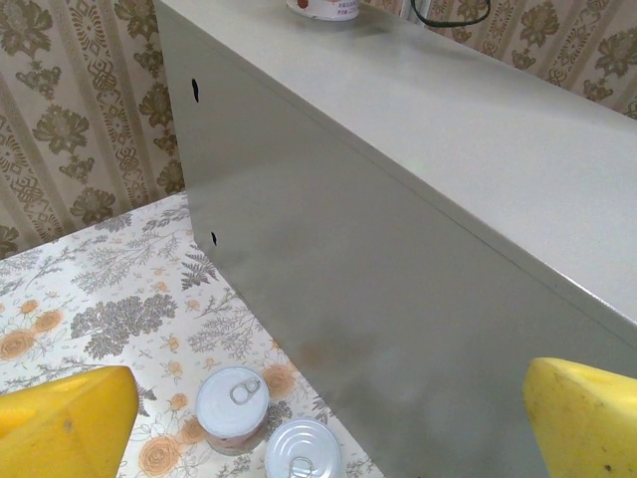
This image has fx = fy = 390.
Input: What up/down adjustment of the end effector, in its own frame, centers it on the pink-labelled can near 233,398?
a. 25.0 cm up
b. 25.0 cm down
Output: b.
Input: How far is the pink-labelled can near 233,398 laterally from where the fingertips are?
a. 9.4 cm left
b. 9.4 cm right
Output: a.
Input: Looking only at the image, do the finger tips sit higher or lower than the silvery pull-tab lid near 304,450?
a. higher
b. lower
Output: a.
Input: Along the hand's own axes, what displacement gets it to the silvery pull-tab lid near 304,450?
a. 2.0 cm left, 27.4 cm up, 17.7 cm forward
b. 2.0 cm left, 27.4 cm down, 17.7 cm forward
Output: b.
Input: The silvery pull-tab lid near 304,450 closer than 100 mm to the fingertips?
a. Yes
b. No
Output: b.
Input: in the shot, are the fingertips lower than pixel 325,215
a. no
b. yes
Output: b.
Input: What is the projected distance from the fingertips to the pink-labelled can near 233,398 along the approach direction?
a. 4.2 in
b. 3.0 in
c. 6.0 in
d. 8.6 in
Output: d.
